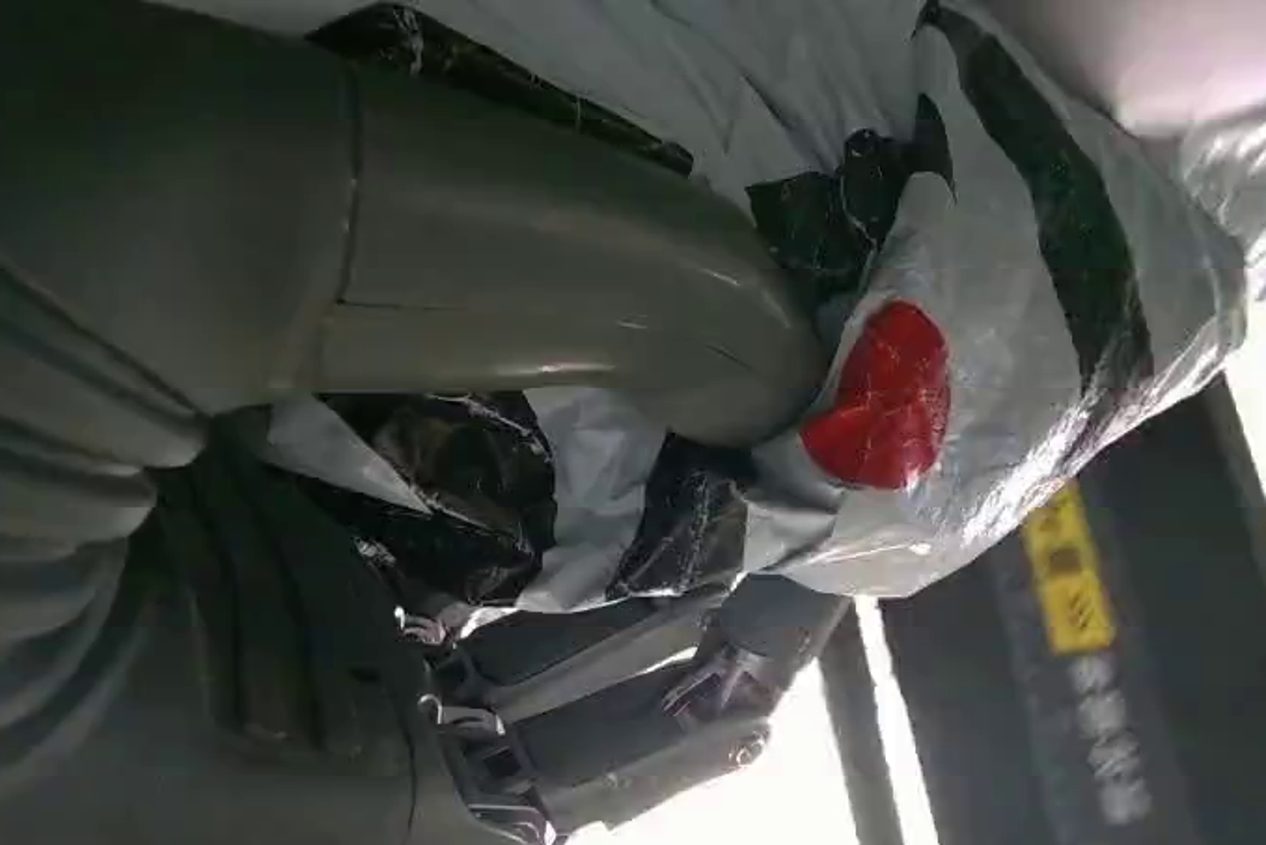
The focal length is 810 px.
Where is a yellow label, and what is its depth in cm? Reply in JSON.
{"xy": [1059, 549], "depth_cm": 32.6}
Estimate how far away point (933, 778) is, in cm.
32.7
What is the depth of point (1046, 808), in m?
0.313
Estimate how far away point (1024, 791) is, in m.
0.316
